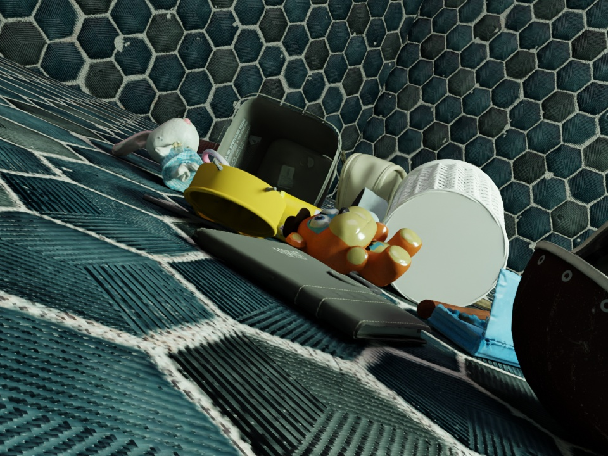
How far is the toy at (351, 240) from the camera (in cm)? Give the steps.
Edges: (288, 217), (405, 271)
True span ≈ 16.4 cm
Span in the image = √((405 - 288)² + (271 - 217)²) = 129 px
Focal length ≈ 580 px
Distance from the camera = focal length × true span / span in the image = 580 × 16.4 / 129 = 73.7 cm
